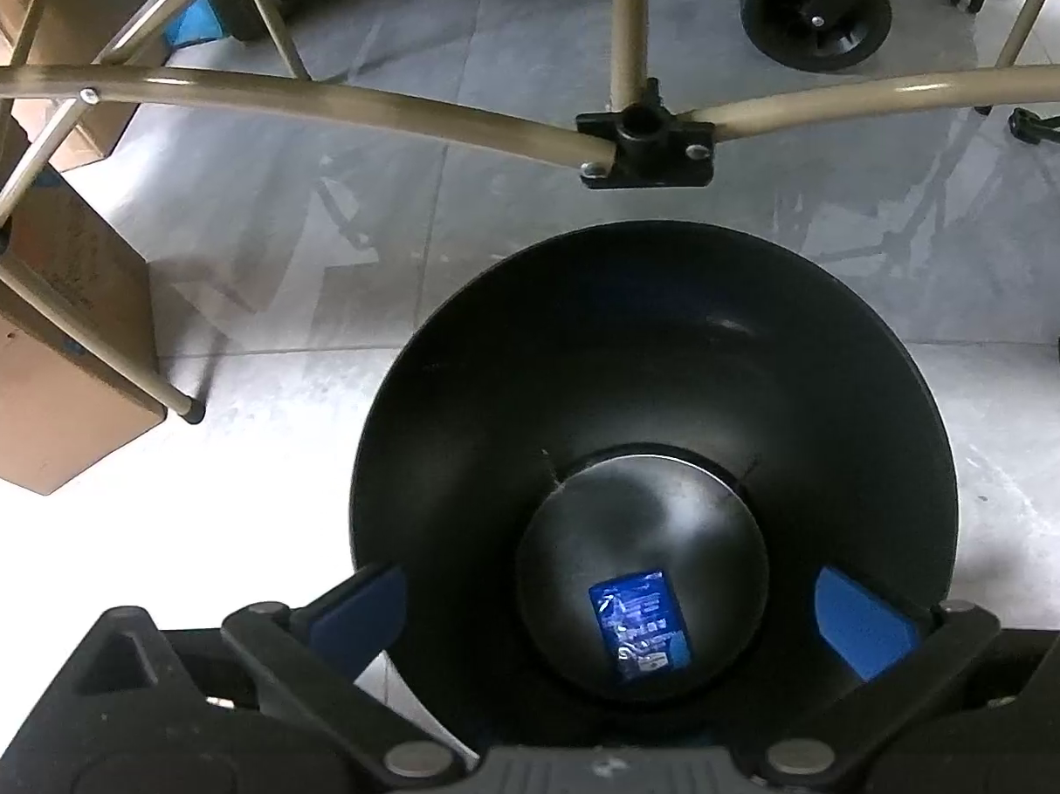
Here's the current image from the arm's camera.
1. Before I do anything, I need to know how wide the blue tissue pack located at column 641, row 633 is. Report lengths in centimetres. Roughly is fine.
Edge to edge, the blue tissue pack located at column 641, row 633 spans 6 centimetres.
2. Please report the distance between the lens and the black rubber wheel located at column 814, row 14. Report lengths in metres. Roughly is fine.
The black rubber wheel located at column 814, row 14 is at a depth of 0.57 metres.
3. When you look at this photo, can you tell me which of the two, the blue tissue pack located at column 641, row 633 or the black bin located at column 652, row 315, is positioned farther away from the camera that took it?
Looking at the blue tissue pack located at column 641, row 633 and the black bin located at column 652, row 315, the one further back is the blue tissue pack.
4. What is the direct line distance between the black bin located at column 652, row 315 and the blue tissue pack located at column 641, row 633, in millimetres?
The Euclidean distance from the black bin located at column 652, row 315 to the blue tissue pack located at column 641, row 633 measures 235 millimetres.
